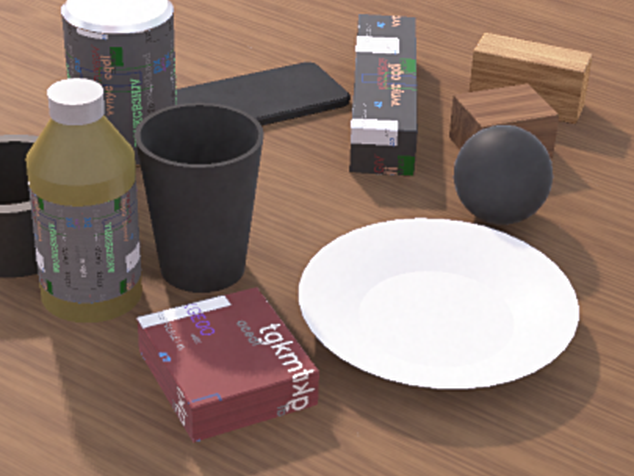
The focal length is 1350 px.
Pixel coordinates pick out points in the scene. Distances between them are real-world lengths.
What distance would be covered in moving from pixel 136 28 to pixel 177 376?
270 millimetres

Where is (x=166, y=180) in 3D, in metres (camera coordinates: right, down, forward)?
(-0.086, -0.033, 0.784)

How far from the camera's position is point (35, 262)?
0.843m

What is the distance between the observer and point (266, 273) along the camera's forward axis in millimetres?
856

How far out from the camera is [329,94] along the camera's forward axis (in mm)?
1036

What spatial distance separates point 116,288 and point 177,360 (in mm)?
82

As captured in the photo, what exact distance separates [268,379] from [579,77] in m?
0.405

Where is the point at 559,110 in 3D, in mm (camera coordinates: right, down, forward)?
(186, -98, 1025)

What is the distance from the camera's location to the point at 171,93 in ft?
3.093

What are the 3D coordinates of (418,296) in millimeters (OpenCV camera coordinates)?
(63, 36, 833)

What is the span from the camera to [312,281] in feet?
2.690

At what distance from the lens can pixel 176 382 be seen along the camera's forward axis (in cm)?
72.9

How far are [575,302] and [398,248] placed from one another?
0.402ft

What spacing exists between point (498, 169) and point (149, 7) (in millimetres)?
259

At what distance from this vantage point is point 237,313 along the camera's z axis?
77.9 centimetres

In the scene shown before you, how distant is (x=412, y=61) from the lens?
3.352 ft

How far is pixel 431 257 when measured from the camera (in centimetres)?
86.1
